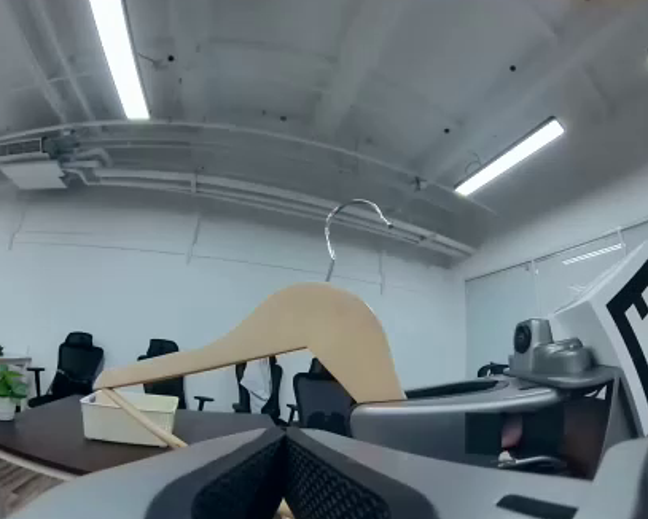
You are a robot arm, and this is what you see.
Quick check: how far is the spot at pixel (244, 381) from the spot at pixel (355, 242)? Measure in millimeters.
2295 millimeters

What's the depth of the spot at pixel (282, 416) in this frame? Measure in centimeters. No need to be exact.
215 centimeters

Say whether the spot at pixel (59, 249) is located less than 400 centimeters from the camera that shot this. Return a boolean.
True

